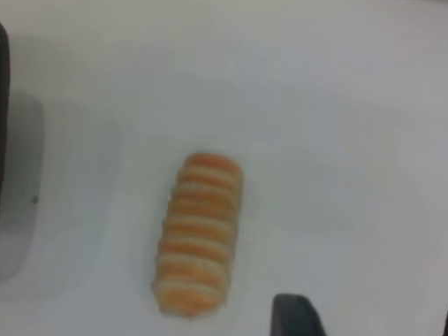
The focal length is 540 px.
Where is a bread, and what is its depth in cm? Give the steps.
Pixel: (196, 244)
Edges: (187, 316), (209, 153)
Size in the image = √((209 - 187)² + (316 - 153)²) = 164 px
True size ≈ 14.1 cm
Distance = focal length × true size / size in the image = 540 × 14.1 / 164 = 46.4 cm
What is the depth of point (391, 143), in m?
0.510
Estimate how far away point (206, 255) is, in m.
0.422
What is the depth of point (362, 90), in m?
0.537
